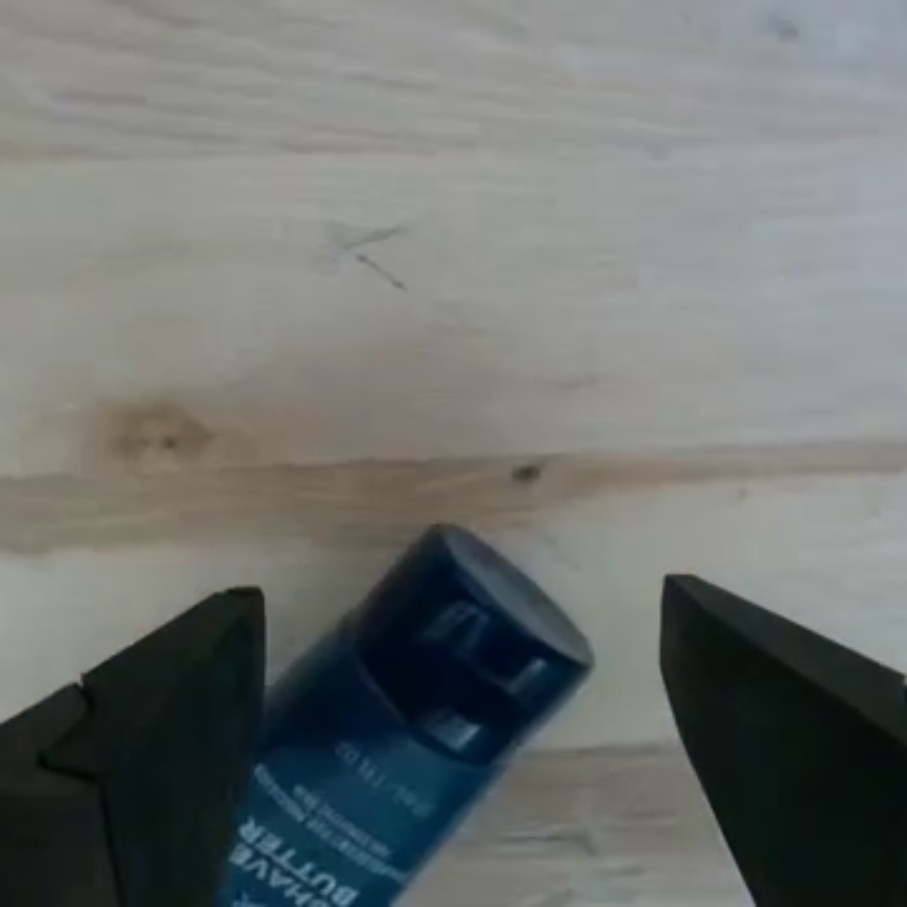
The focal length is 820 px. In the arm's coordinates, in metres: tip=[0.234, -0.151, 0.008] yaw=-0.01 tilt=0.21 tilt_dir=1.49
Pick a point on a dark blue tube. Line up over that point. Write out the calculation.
Dark blue tube: at (401, 706)
Going straight down, the gripper lands at: (457, 604)
Gap right in the image: about -0.008 m
Gap up in the image: about -0.010 m
Image right, in the arm's axes = (cos(yaw), sin(yaw)) = (cos(-0.01), sin(-0.01)) = (1.000, -0.010)
Image up, in the arm's axes = (-sin(yaw), cos(yaw)) = (0.010, 1.000)
Move = gap right * image right + gap up * image up = -0.008 * (1.000, -0.010) + (-0.010) * (0.010, 1.000) = (-0.008, -0.010) m
Goal = tip + move = (0.234, -0.151) + (-0.008, -0.010) = (0.226, -0.161) m
Distance to move = sqrt((-0.008)^2 + (-0.010)^2) = 0.013 m
Lined up before moving (within 0.02 m)? 0.013 < 0.02, so yes
